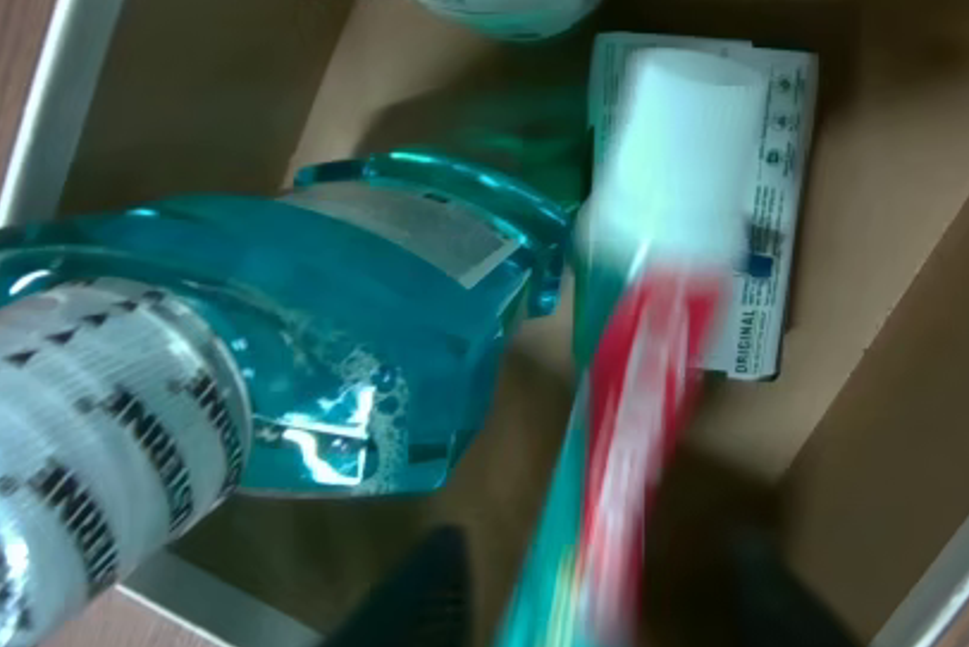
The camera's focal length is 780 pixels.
fingers closest to the teal bottle at x=340, y=368 or the small packet at x=779, y=216	teal bottle
